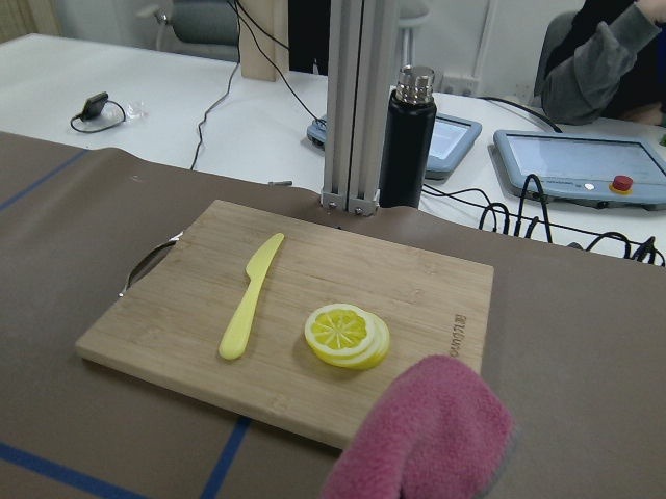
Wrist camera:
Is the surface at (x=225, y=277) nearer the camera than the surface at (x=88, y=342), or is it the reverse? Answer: surface at (x=88, y=342)
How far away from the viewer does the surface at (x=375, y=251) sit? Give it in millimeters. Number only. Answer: 511
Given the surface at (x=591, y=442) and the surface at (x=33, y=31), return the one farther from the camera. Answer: surface at (x=33, y=31)
